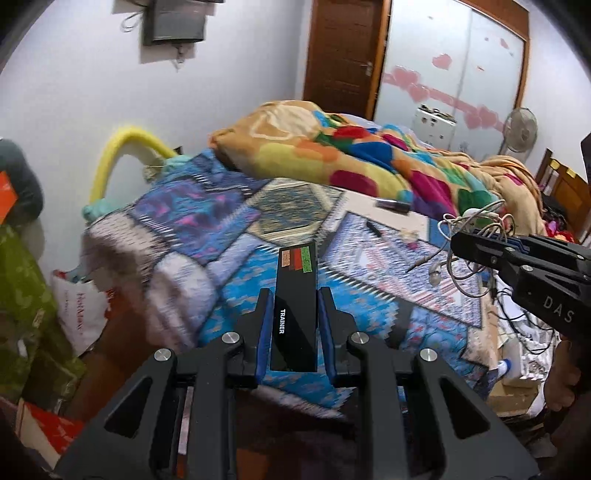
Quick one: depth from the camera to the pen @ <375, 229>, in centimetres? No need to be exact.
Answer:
44
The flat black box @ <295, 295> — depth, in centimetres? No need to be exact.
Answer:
12
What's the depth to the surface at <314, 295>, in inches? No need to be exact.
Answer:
5
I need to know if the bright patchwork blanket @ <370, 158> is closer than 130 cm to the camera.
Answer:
Yes.
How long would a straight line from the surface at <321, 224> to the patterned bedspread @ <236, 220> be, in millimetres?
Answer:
169
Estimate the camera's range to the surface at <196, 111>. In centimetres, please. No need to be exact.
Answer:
121
